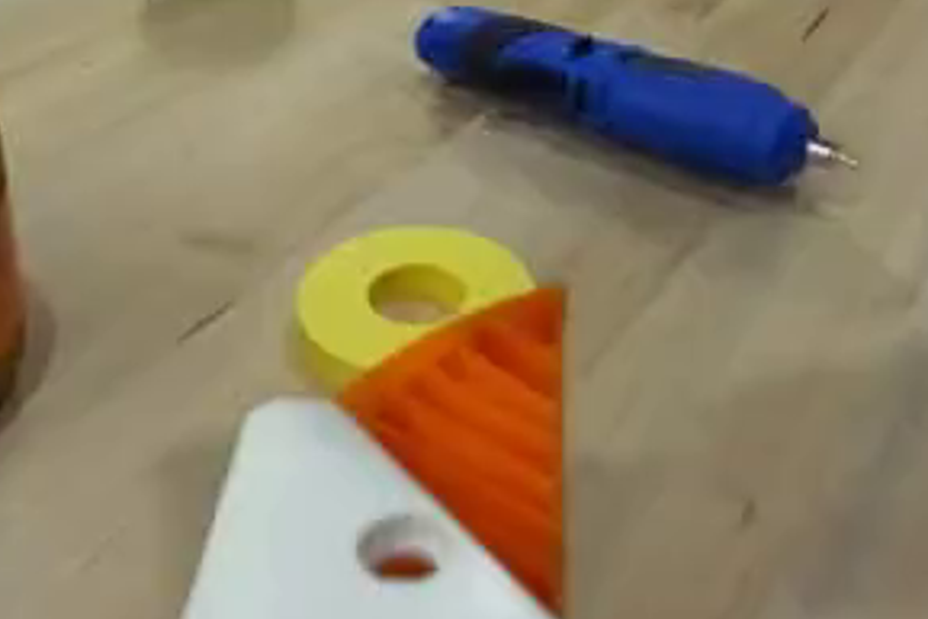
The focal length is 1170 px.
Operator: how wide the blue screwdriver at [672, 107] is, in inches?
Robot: About 1.7 inches.
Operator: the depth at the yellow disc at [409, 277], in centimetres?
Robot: About 45.0 centimetres.
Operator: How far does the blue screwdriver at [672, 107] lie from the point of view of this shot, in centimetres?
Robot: About 52.4 centimetres.
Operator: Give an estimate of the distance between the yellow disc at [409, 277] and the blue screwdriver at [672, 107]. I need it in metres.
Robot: About 0.152 metres.
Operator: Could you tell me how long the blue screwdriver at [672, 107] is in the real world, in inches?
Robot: About 8.7 inches.
